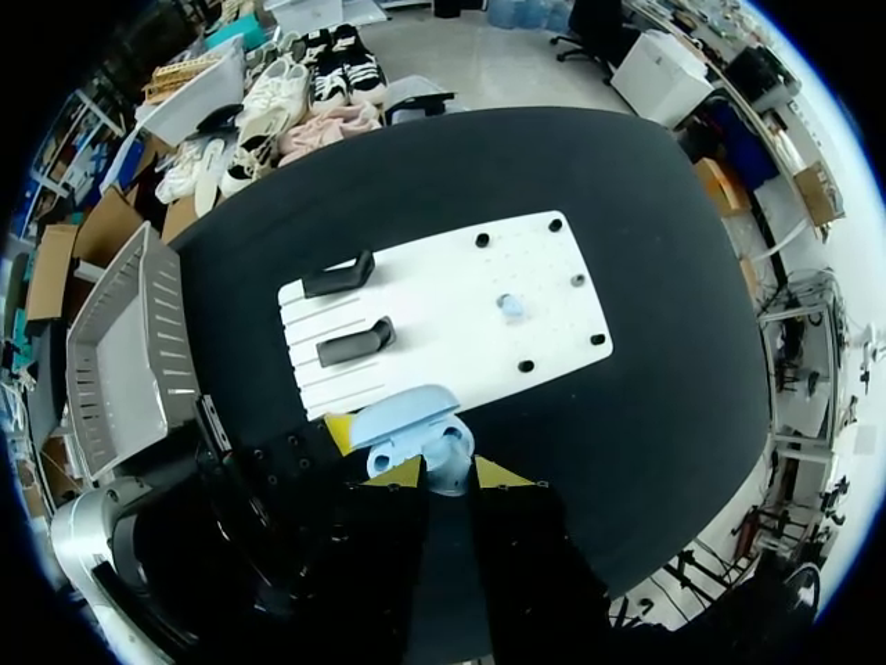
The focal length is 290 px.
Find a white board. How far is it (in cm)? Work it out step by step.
Position in the image: (457, 297)
Endpoints: (417, 239), (468, 409)
Apparent size = √((468 − 417)² + (409 − 239)²) = 177 px
Actual size ≈ 16.1 cm
Depth = focal length × actual size / apparent size = 290 × 16.1 / 177 = 26.4 cm
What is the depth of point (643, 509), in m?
0.264
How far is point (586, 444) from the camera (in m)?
0.264
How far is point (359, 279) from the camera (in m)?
0.233
